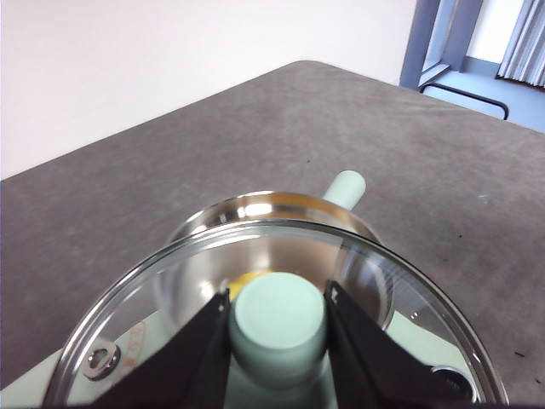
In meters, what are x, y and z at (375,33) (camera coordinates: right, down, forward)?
(0.289, -0.510, 1.158)

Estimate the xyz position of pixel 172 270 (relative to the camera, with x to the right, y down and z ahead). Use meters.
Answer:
(-0.046, 0.029, 0.169)

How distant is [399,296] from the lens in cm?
16.4

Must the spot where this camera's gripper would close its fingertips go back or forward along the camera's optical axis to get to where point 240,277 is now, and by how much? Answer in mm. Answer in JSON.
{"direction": "forward", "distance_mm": 52}

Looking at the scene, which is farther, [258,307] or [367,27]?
[367,27]

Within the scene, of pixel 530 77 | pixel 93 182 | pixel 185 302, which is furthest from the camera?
pixel 530 77

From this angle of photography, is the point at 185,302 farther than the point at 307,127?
No

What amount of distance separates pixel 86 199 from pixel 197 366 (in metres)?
0.503

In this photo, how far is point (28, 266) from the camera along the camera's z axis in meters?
0.429

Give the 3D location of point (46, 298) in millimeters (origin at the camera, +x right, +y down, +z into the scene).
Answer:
(-236, 95, 396)

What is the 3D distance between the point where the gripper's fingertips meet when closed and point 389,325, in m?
0.060

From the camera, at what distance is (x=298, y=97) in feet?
2.569

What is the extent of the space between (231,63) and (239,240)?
67.7cm

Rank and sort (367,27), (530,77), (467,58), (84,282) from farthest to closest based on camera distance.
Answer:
1. (467,58)
2. (530,77)
3. (367,27)
4. (84,282)

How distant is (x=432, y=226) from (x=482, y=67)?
3.010 metres

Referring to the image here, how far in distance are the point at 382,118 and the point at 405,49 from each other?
783 millimetres

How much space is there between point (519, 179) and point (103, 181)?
1.999ft

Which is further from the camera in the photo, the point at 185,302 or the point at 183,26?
the point at 183,26

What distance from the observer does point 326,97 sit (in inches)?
30.95

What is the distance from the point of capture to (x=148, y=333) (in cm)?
15.3

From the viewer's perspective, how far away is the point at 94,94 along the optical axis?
0.598 meters

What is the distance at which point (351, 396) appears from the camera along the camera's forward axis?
8.6cm

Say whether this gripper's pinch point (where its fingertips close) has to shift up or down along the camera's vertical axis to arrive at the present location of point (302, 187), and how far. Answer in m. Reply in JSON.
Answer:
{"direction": "up", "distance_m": 0.054}

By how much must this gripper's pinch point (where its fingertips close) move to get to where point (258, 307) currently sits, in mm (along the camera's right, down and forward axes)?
(-6, -3, -21)

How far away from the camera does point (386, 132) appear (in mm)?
679

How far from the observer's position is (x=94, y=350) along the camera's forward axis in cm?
14.5

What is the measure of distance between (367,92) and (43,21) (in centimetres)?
57.8
